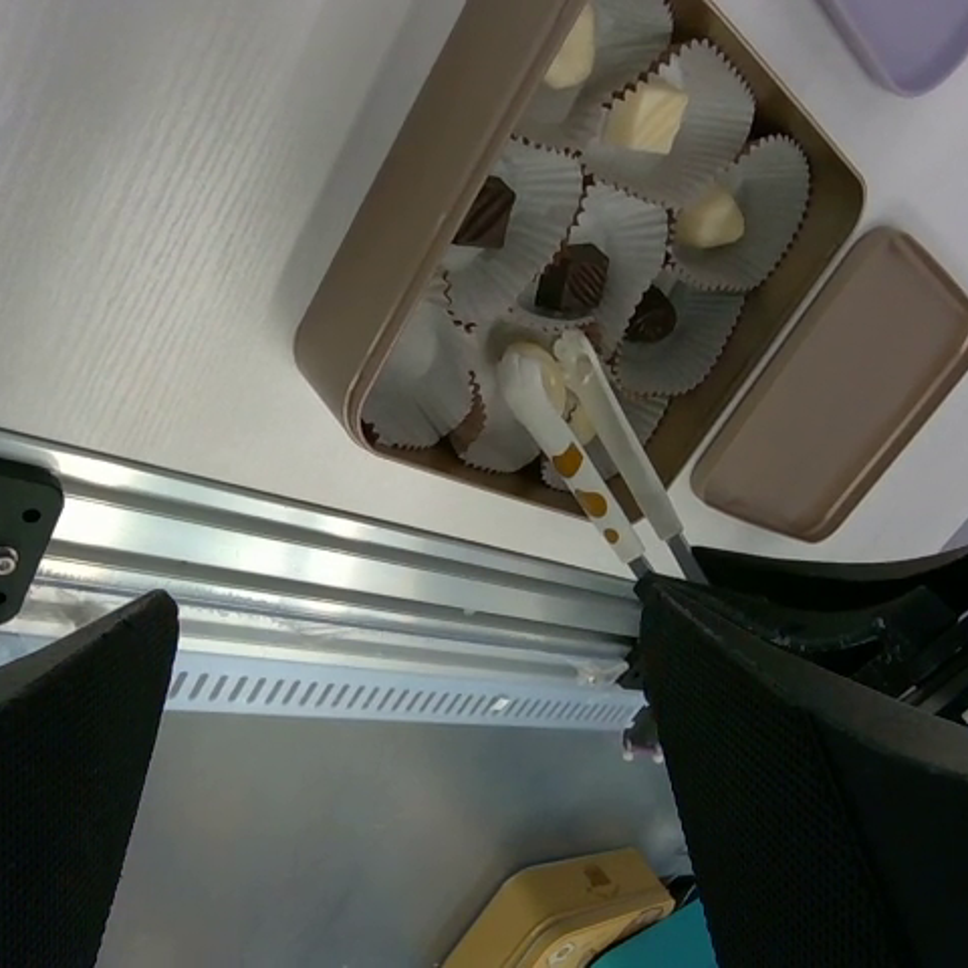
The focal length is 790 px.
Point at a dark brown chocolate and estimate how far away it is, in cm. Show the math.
Location: (485, 226)
Edges: (476, 247), (507, 185)
Size in the image = √((507 − 476)² + (247 − 185)²) = 69 px
True size ≈ 2.5 cm
Distance = focal length × true size ÷ size in the image = 790 × 2.5 ÷ 69 = 28.6 cm
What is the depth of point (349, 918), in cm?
60.2
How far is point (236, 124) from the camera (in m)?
0.260
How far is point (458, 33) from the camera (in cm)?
26.8
